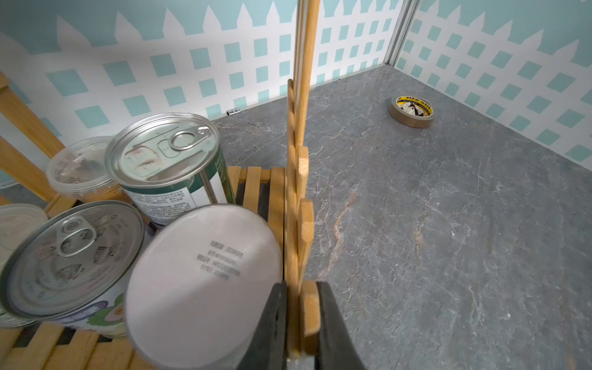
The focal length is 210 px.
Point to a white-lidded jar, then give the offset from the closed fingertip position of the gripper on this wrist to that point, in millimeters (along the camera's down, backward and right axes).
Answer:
[204, 281], offset (4, -21, -53)

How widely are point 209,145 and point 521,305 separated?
37.4 centimetres

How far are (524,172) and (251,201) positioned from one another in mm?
503

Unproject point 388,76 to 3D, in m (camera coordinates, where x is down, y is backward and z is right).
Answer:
(-0.284, -0.606, 0.261)

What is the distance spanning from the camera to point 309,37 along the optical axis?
0.08m

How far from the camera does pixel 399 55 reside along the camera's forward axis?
2.292 feet

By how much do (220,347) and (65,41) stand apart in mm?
383

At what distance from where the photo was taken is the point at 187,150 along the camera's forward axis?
15.5 centimetres

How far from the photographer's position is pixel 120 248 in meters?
0.14

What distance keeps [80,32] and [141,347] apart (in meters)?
0.36

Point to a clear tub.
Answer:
[76, 166]

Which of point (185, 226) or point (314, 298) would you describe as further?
point (185, 226)

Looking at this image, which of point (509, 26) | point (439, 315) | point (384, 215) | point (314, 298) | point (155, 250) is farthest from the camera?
point (509, 26)

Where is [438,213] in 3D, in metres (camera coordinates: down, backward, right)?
(0.048, -0.311, 0.210)

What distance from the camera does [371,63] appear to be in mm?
679

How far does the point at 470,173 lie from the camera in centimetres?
37.4

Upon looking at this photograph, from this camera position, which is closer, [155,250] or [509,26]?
[155,250]

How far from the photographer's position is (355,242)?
26.9 cm

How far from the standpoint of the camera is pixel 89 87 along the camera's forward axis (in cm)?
29.6
